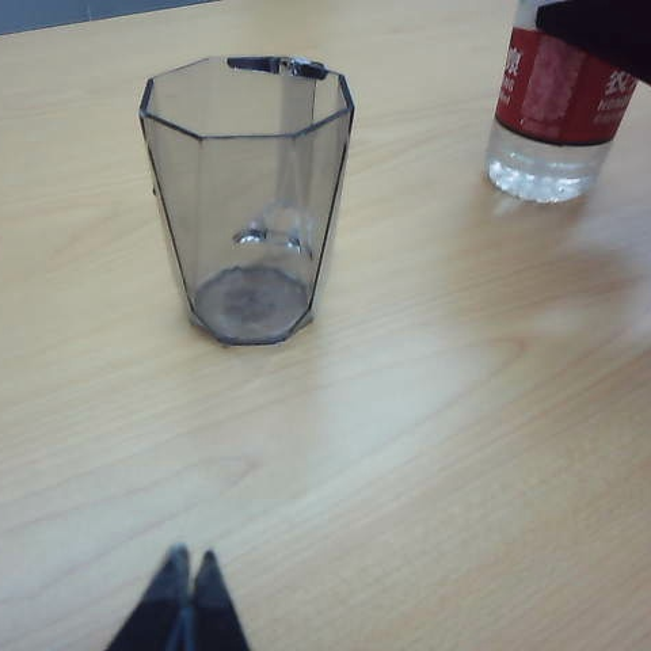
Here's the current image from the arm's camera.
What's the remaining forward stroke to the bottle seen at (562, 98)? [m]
It's 0.275 meters.
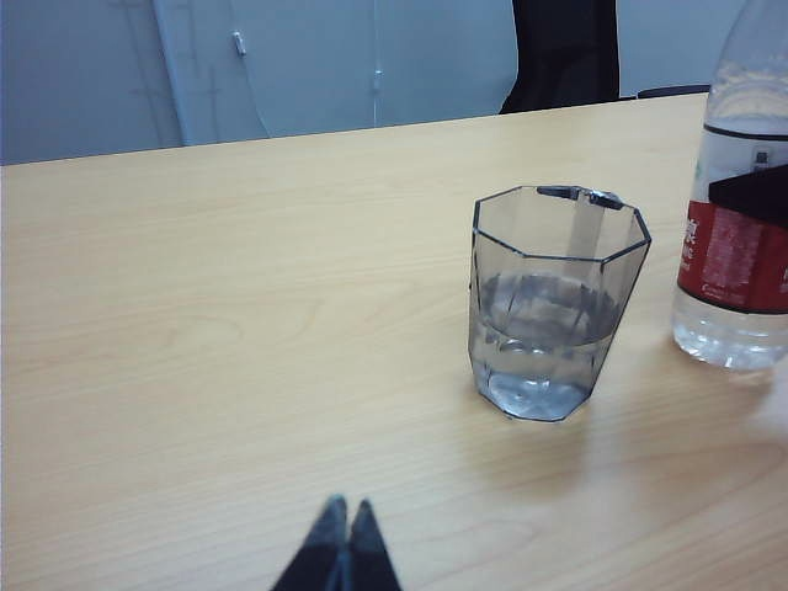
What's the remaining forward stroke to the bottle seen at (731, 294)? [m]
It's 0.189 meters.
